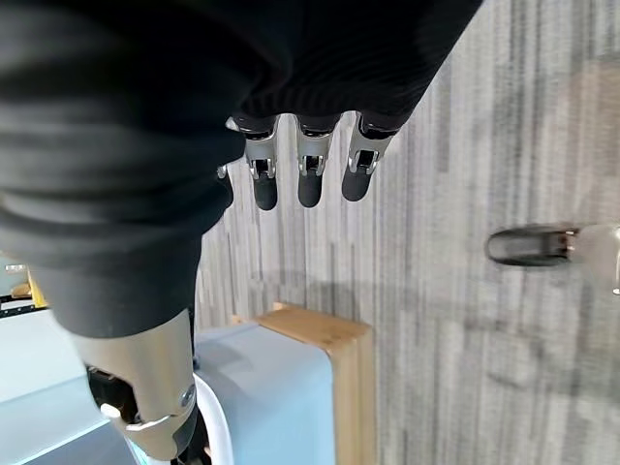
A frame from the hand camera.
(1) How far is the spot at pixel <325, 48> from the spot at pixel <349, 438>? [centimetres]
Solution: 79.2 cm.
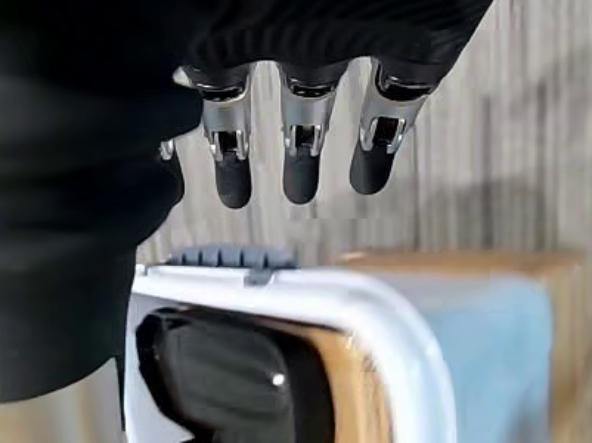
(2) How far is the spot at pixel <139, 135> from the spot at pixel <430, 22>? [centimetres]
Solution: 5.3 cm.
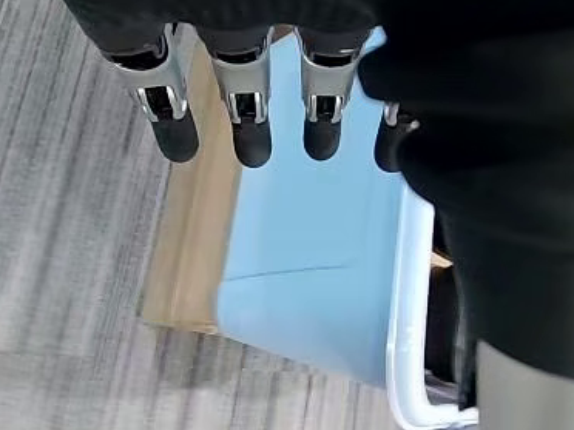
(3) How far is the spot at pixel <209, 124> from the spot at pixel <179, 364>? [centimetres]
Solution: 36.6 cm.
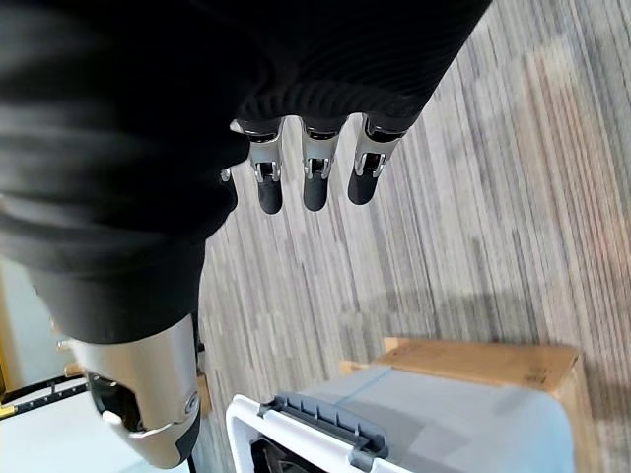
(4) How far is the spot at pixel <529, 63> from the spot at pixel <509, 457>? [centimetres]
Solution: 54.1 cm.
